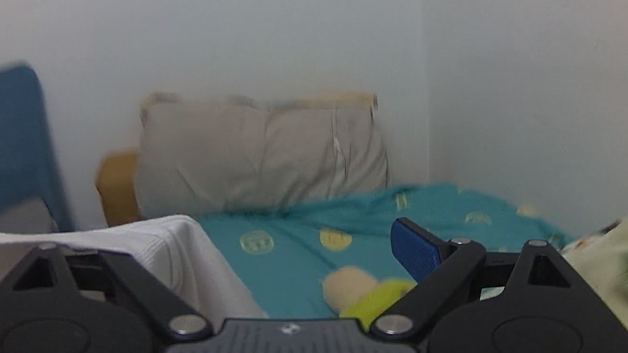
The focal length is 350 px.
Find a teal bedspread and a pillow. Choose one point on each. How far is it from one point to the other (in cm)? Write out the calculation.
Teal bedspread: at (285, 252), depth ≈ 73.6 cm
Pillow: at (239, 154), depth ≈ 92.2 cm
Offset across the image ≈ 23.9 cm
Depth offset = 92.2 - 73.6 = 18.6 cm
Total distance = sqrt(offset across the image^2 + depth offset^2) = sqrt(23.9^2 + 18.6^2) = 30.3 cm
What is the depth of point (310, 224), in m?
0.847
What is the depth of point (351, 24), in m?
1.122
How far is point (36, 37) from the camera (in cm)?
94.5
